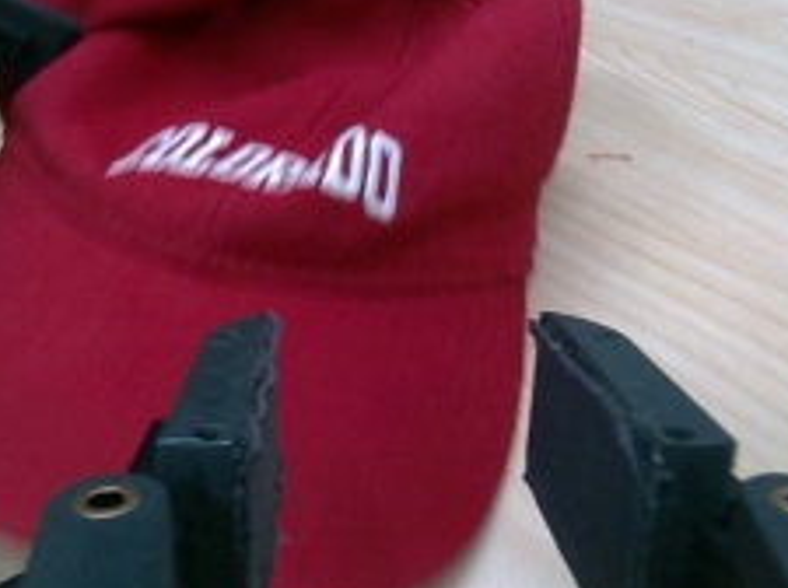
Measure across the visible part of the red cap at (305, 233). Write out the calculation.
Physical span ≈ 15.1 cm
Edges: (2, 158), (522, 288)
Apparent span = sqrt((522 - 2)^2 + (288 - 158)^2) = 536 px
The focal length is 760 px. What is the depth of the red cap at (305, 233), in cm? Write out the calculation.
Distance from the camera = focal length * physical span / apparent span = 760 * 15.1 / 536 = 21.4 cm
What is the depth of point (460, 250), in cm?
20.8
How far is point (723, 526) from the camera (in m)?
0.07
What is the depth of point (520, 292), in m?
0.22
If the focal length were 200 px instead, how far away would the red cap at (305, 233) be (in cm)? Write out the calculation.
Distance from the camera = focal length * physical span / apparent span = 200 * 15.1 / 536 = 5.6 cm
